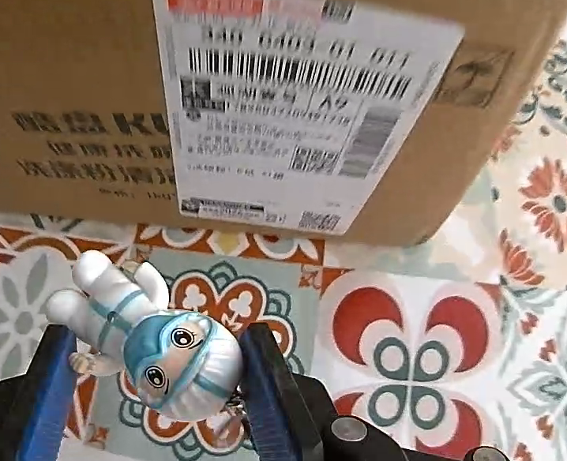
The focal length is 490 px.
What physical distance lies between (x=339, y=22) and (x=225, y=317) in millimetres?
147

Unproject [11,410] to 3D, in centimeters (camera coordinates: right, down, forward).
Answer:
(-4.6, 3.3, 7.2)

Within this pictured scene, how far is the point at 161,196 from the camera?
0.657 ft

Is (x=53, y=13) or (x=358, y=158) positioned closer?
(x=53, y=13)

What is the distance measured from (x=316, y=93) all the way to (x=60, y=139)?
0.095 m

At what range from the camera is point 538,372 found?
0.210 metres

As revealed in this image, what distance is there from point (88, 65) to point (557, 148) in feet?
0.875

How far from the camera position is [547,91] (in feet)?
0.931

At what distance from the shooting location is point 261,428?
0.303ft

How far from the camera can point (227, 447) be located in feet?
0.633

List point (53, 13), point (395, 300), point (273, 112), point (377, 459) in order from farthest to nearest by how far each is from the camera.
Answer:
1. point (395, 300)
2. point (273, 112)
3. point (53, 13)
4. point (377, 459)

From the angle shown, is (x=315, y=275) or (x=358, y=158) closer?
(x=358, y=158)

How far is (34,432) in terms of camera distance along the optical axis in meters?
0.069

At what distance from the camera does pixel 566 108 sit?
27.9 cm

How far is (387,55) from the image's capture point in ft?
0.380

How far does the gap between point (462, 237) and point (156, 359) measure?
0.614 ft

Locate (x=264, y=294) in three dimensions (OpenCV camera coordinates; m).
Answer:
(-0.008, 0.029, 0.223)

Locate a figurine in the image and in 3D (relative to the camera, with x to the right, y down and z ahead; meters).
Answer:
[158, 342], at (-0.025, 0.023, 0.096)
